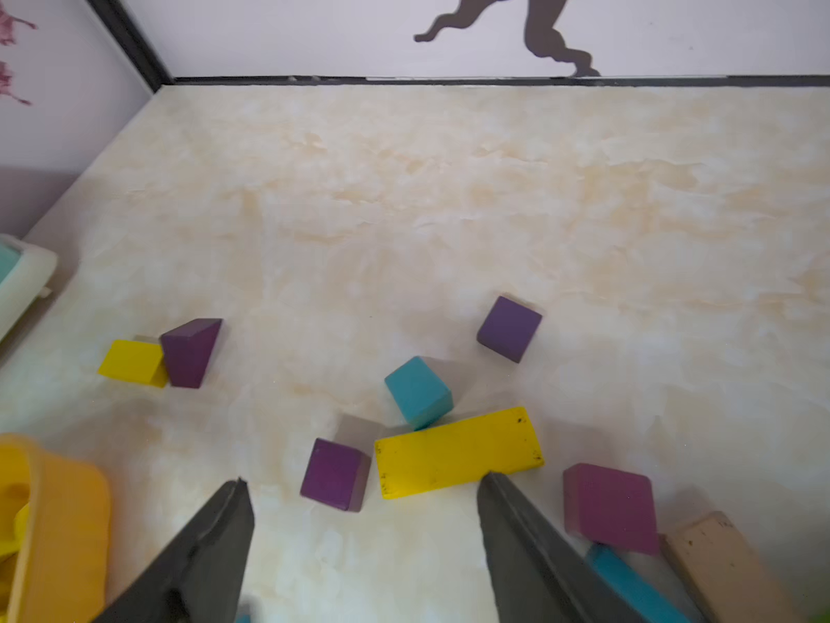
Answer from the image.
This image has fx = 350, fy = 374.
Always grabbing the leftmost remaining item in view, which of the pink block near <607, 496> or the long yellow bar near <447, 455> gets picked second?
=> The pink block
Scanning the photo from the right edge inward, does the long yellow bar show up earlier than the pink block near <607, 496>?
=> No
